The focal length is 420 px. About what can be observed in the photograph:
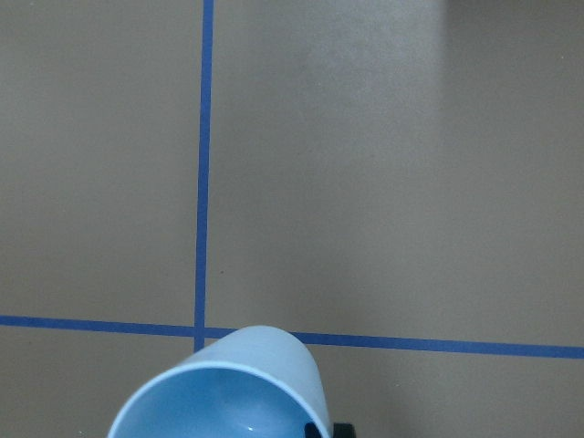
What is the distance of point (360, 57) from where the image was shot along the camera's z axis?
37.6 cm

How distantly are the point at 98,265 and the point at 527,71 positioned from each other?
429mm

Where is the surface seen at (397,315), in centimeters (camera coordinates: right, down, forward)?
(9.3, 8.7, 37.3)

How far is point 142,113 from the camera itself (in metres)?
0.40

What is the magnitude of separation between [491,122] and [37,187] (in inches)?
16.99

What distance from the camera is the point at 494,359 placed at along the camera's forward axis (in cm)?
36.3

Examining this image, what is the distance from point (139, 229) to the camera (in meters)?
0.41

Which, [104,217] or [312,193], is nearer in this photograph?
[312,193]

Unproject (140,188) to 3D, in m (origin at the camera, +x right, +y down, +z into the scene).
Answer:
(-0.146, -0.028, 0.404)

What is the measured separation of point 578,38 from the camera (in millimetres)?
351

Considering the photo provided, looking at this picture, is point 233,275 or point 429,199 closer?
point 429,199

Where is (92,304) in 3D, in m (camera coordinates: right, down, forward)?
(-0.195, 0.085, 0.412)

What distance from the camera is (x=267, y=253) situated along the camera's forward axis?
1.274ft

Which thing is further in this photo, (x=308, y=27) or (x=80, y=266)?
(x=80, y=266)

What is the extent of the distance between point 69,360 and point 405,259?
1.114 feet

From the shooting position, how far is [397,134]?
1.221 feet

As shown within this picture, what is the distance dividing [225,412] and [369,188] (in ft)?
0.75

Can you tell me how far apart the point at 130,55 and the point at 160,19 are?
44 millimetres

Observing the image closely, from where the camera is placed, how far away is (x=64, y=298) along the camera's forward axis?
0.42 meters

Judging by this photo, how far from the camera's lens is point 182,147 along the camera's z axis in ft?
1.31

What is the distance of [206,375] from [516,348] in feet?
0.92
